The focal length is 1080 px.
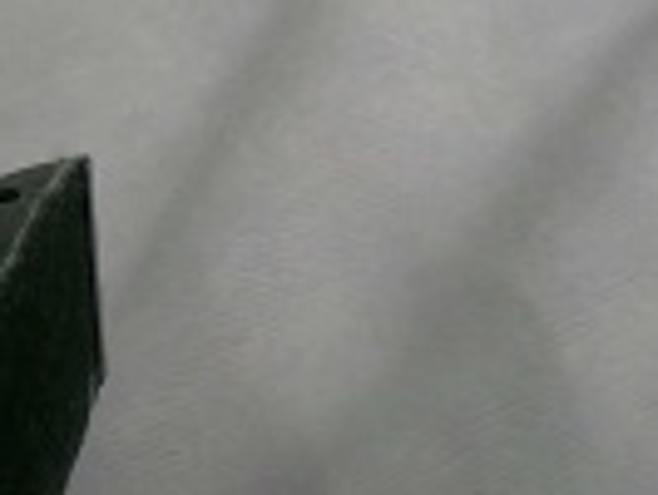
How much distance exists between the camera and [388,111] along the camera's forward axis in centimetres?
16.9

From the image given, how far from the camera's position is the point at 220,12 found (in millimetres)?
181

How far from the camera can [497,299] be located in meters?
0.15

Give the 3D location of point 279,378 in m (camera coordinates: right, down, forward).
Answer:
(-0.007, 0.017, 0.146)

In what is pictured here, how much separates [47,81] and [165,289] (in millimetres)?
46

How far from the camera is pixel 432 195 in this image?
0.526ft

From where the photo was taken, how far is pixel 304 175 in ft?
0.54

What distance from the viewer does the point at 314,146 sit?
166mm

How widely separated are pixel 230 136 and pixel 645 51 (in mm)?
68

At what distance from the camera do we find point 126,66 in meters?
0.18

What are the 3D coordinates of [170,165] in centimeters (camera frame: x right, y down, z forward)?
(-2.4, -1.3, 16.5)

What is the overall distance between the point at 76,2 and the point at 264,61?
37 mm

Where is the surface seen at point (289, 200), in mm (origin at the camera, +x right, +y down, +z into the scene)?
(-6, -7, 161)

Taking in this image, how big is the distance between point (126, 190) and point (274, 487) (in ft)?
0.17

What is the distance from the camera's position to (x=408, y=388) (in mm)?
145

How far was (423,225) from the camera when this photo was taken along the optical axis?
15.8 centimetres
